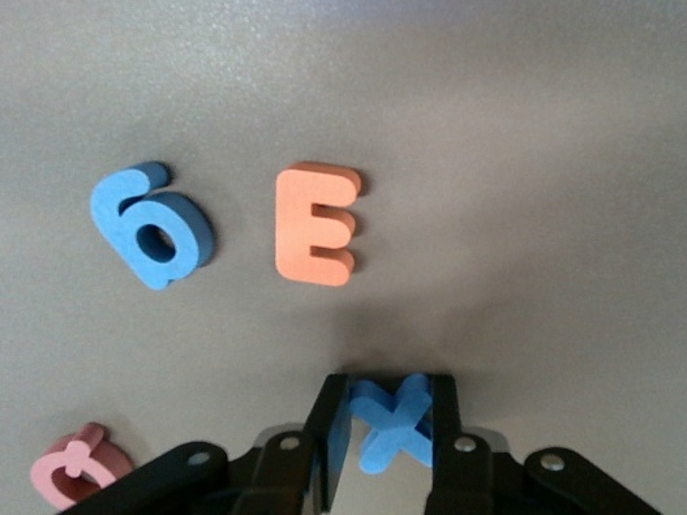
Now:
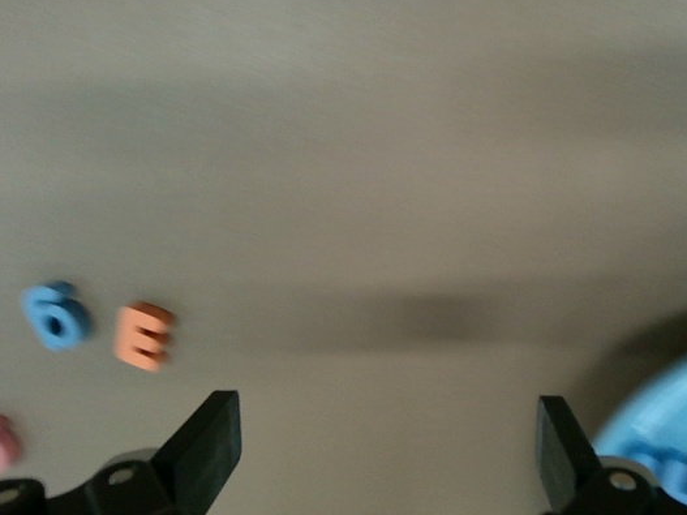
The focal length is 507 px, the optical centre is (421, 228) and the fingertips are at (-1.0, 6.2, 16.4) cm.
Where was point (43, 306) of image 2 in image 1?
[135, 210]
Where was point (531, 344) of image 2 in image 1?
out of view
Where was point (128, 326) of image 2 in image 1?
[296, 209]
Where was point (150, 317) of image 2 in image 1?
[338, 179]
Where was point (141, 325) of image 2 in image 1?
[322, 199]
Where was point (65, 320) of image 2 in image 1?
[175, 228]
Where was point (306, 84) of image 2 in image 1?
out of view
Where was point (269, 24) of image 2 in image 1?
out of view
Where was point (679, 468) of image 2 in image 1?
out of view
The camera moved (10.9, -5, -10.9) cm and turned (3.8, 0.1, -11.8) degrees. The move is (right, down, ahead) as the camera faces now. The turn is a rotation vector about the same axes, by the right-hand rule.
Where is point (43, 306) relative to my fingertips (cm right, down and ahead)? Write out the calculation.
Match in image 1: (135, 210)
Lens distortion: small
Without the rotation = (135, 210) rotated by (-3.8, -0.1, 11.8) degrees = (141, 185)
Shift in y = 185 - 306 = -121 px
Pixels from centre = 185 - 228 = -43 px
Depth = (focal length × move down - pixels from centre × move ahead) / shift = (507 × (-5) - (-43) × (-10.9)) / (-121) = (-2535 - 468.7) / (-121) = -3003.7 / (-121) = 24.8 cm
Right of the camera ≈ -18.7 cm
Down from the camera ≈ 3.9 cm
Offset = (right, down, depth) - fingertips = (-18.7, 3.9, 24.8) - (-1.0, 6.2, 16.4) = (-17.7, -2.3, 8.4) cm
Between the fingers? no
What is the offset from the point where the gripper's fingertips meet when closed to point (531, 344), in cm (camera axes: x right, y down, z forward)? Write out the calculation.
Match in image 1: out of view, so can't triangulate
Depth ≈ 22.2 cm
Right of the camera = (x - centre x) × depth / focal length = (531 - 421) × 22.2 / 507 = 4.8 cm
Down from the camera = (y - centre y) × depth / focal length = (344 - 228) × 22.2 / 507 = 5.1 cm
Offset = (right, down, depth) - fingertips = (4.8, 5.1, 22.2) - (-1.0, 6.2, 16.4) = (5.8, -1.1, 5.8) cm
Between the fingers? no
